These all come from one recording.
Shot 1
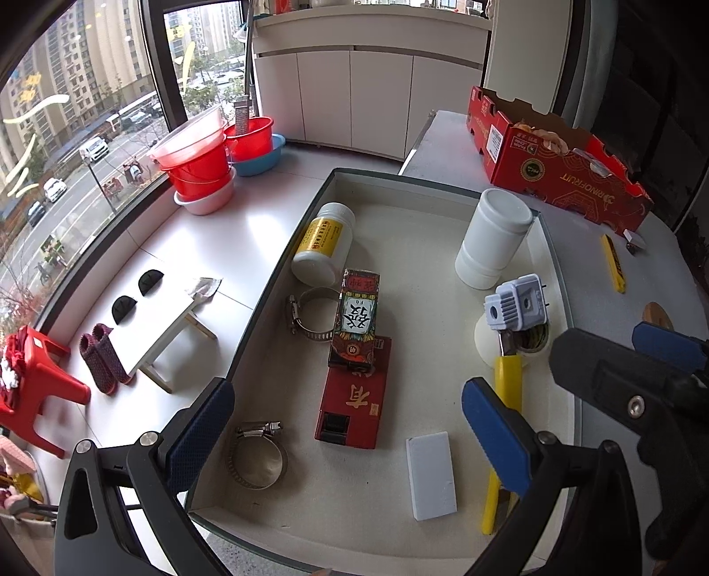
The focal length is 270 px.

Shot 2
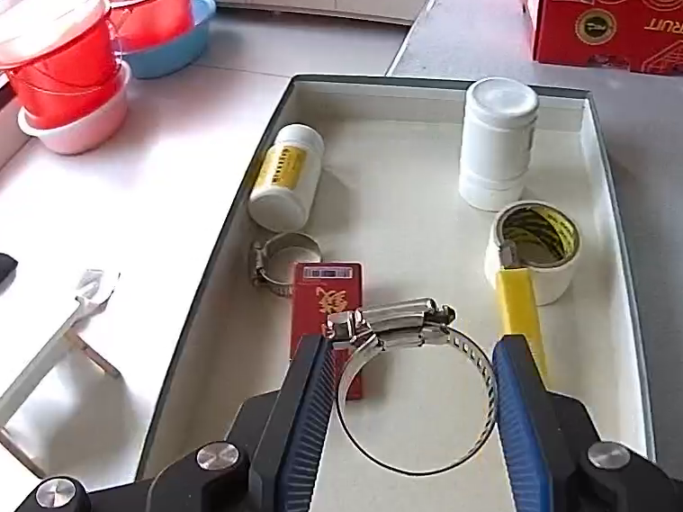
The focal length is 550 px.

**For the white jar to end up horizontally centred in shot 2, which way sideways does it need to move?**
Left.

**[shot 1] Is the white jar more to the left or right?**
Right.

